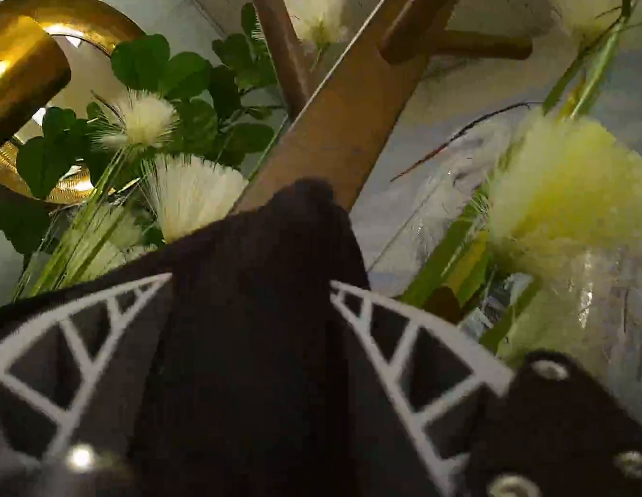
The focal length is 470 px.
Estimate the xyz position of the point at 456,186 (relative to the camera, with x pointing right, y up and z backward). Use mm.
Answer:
(279, 122, -979)

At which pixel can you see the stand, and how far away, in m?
(363, 97), 0.320 m

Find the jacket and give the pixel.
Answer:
[266,316]

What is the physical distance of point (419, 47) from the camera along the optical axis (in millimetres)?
355

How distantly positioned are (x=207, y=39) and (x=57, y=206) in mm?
989

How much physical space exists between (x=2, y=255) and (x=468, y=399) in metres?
1.463

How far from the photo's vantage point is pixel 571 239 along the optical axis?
24.5cm

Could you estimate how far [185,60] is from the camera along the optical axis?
44.92 inches

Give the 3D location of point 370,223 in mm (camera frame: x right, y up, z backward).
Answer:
(117, 53, -1101)

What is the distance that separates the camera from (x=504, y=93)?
1.098 m

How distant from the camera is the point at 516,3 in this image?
1255 millimetres

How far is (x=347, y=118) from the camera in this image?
30.8 centimetres

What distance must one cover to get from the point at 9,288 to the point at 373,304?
143.4cm

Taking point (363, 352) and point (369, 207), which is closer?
point (363, 352)

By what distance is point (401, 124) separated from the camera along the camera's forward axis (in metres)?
1.351

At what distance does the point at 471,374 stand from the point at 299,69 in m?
0.287

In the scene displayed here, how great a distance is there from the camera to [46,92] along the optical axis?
90.0 centimetres

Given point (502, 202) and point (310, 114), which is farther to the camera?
point (310, 114)

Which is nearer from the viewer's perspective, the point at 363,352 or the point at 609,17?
the point at 363,352
